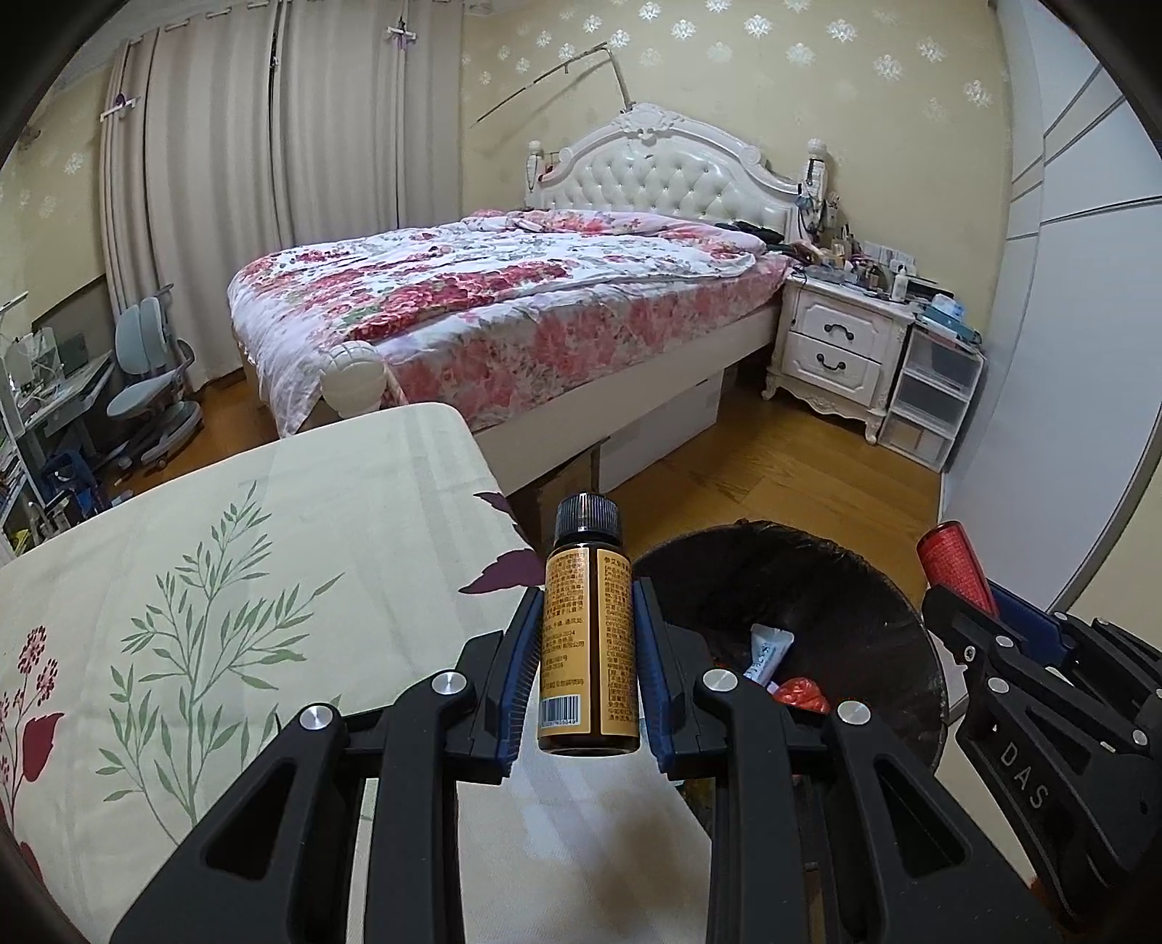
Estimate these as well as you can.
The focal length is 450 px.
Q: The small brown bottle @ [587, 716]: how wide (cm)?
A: 2.2 cm
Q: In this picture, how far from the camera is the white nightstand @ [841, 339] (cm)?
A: 142.2 cm
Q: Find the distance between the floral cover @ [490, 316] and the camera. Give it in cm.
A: 67.8 cm
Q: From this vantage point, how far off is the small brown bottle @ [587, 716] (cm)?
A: 8.4 cm
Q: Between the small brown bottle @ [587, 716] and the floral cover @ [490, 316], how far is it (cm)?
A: 69.5 cm
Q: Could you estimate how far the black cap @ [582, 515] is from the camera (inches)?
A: 4.8 in
